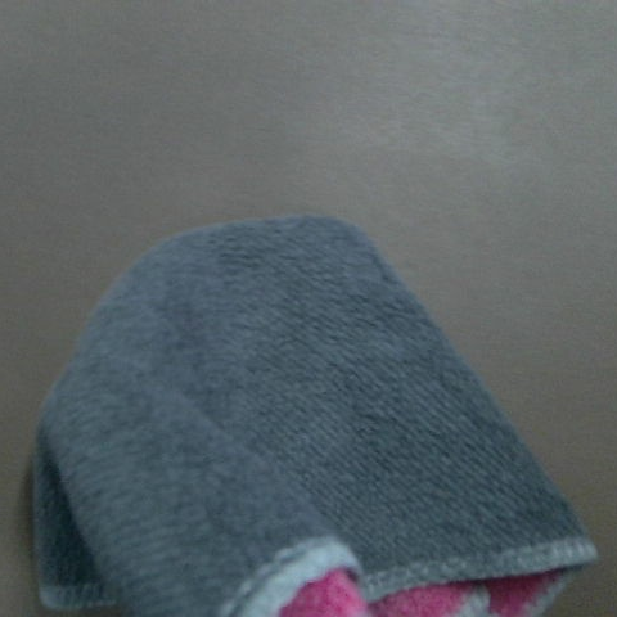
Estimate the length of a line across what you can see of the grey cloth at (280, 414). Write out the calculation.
Actual size ≈ 12.5 cm
Edge pixels: (37, 453), (481, 382)
Size in pixels = √((481 - 37)² + (453 - 382)²) = 450 px
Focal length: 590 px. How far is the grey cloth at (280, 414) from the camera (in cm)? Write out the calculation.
Distance = focal length · actual size / size in pixels = 590 · 12.5 / 450 = 16.4 cm
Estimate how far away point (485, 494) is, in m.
0.15
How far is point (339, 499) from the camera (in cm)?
15.5
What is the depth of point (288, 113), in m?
0.19
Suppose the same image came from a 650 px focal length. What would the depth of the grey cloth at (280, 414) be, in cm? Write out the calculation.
Distance = focal length · actual size / size in pixels = 650 · 12.5 / 450 = 18.1 cm
